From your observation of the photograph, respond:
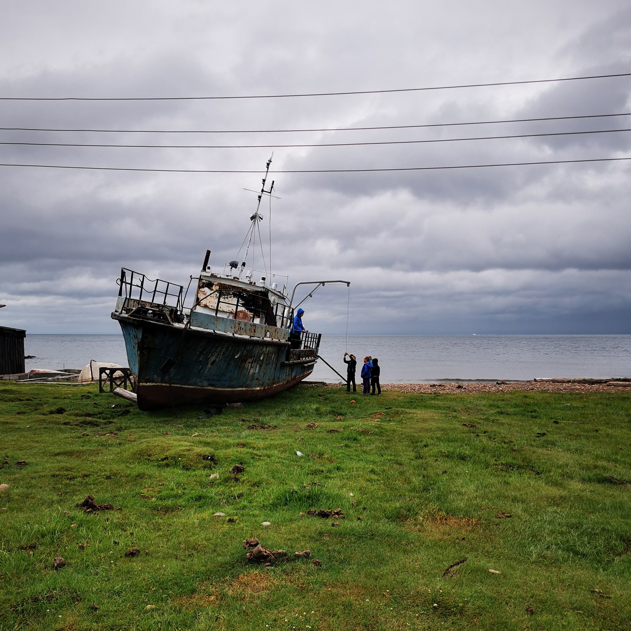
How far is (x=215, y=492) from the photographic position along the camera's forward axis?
698cm

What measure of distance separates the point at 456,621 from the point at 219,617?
207cm

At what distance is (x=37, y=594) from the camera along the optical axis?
13.3 ft

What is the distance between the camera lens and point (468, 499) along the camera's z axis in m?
7.00

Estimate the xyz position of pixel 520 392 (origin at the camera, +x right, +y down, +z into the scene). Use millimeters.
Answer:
(9478, 3539, 20938)

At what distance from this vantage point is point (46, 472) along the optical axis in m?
7.50

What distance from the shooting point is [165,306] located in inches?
629

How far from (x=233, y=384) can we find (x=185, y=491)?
876 cm

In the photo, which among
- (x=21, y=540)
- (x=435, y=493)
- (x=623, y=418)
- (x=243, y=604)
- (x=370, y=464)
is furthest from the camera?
(x=623, y=418)

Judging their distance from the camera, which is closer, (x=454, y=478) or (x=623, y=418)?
(x=454, y=478)

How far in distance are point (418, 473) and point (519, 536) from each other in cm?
254

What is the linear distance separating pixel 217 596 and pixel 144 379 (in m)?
10.1

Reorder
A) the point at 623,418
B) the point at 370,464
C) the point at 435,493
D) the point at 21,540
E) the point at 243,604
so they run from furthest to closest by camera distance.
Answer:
the point at 623,418
the point at 370,464
the point at 435,493
the point at 21,540
the point at 243,604

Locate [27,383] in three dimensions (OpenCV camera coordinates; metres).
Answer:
(-14.50, 3.44, 22.84)

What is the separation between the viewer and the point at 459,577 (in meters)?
4.70

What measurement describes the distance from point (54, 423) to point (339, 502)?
9254mm

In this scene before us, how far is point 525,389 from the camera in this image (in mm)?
24875

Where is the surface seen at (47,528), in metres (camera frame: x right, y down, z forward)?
(-3.10, 2.46, 5.25)

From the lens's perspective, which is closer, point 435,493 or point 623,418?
point 435,493

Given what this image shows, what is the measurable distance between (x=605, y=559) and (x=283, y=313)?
1767 cm

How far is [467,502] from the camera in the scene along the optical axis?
6.89 m

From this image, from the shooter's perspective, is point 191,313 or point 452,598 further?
point 191,313

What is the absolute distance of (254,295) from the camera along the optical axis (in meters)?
16.2
